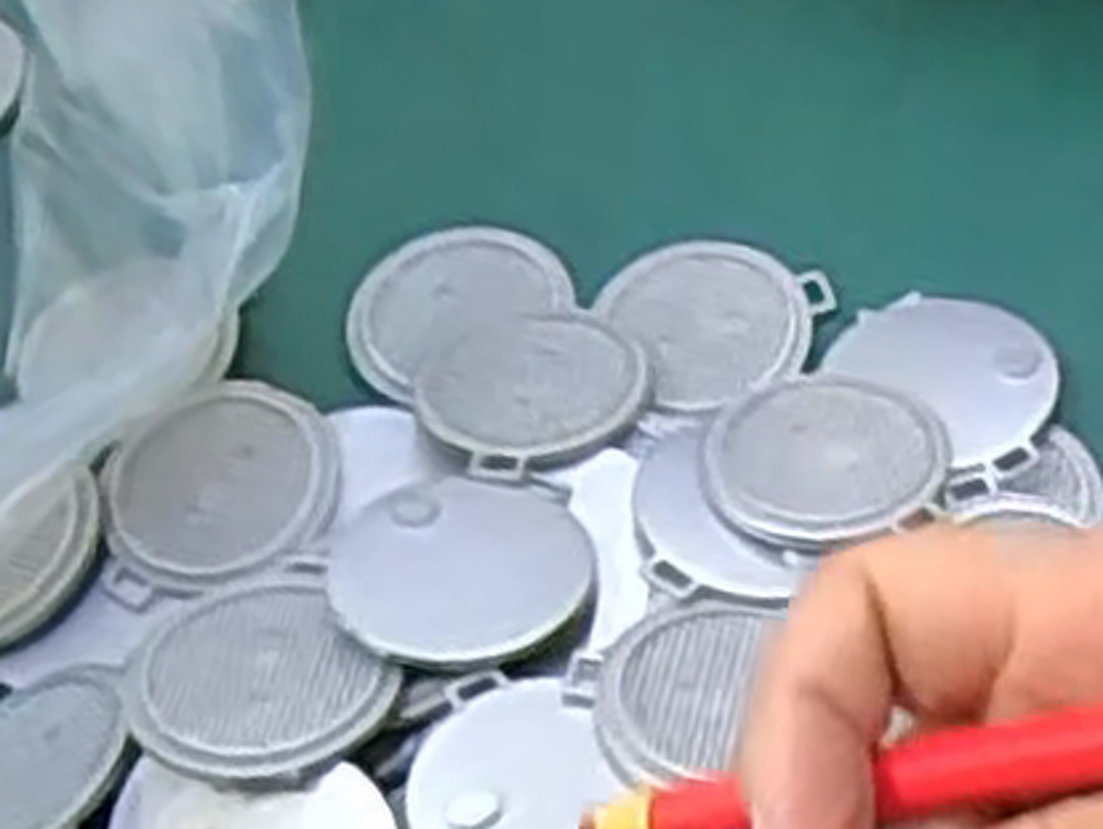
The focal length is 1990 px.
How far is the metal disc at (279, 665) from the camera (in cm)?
30.0
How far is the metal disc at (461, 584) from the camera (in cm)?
31.4
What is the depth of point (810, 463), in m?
0.328
